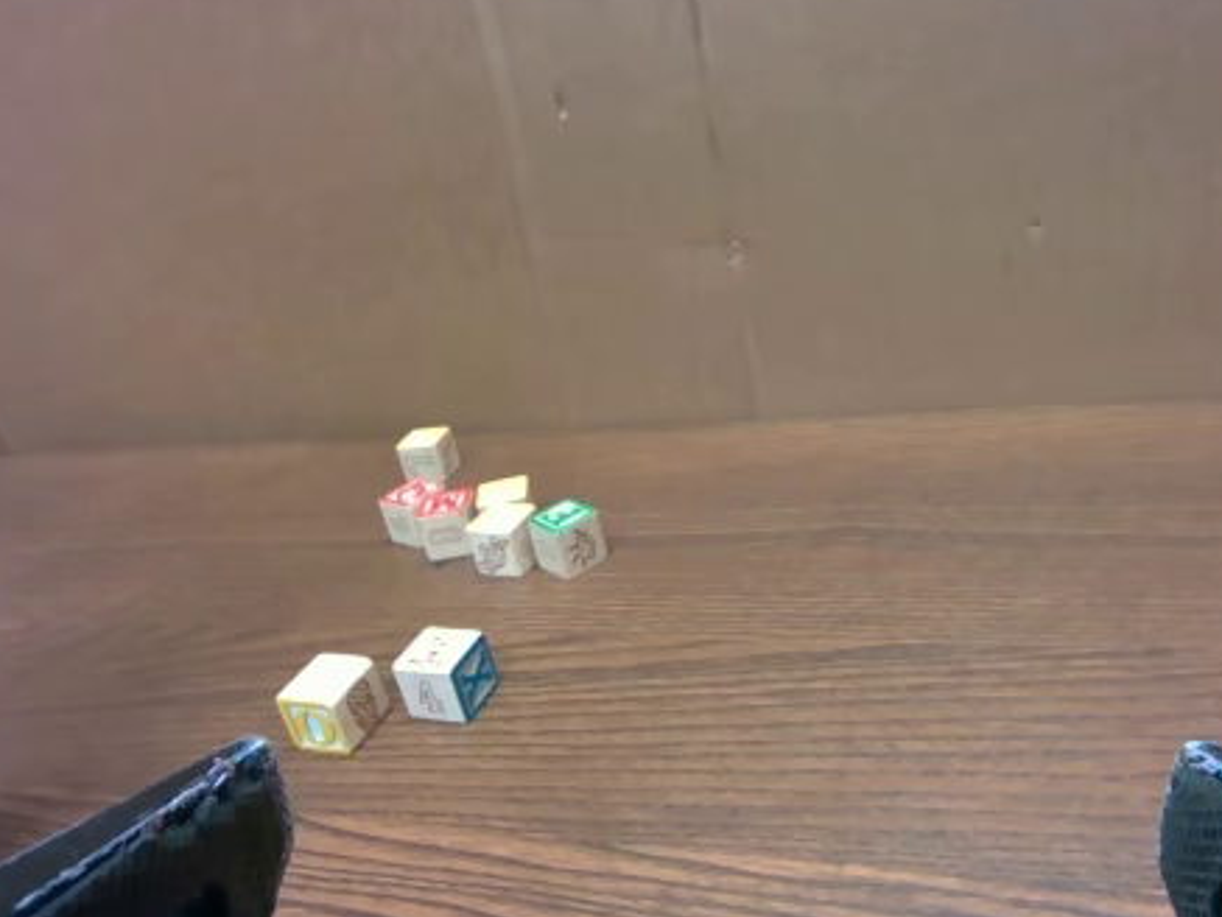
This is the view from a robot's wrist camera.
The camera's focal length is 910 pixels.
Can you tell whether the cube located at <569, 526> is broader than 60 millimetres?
no
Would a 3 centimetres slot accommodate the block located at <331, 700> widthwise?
no
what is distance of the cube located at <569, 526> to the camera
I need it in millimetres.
490 millimetres
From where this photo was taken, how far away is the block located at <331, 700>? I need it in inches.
15.2 inches
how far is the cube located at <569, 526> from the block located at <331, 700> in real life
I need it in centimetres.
15.0 centimetres
